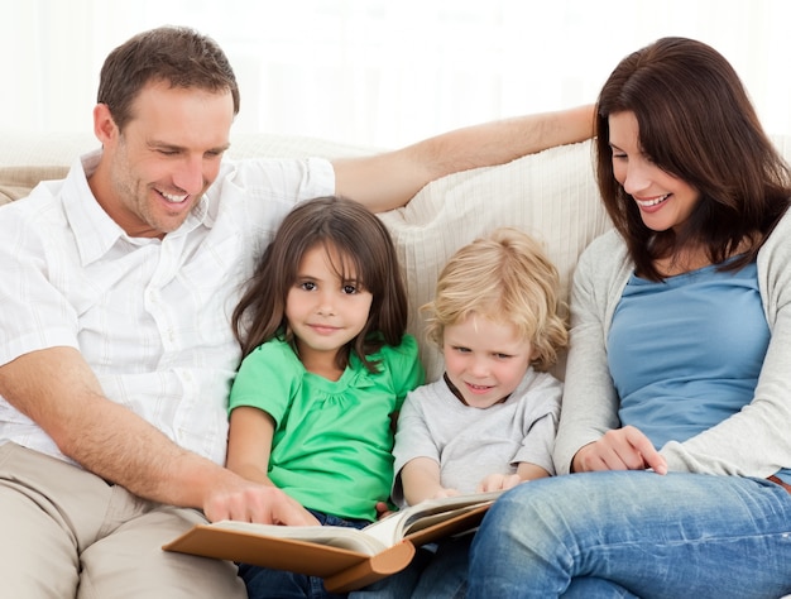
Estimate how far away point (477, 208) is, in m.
2.67
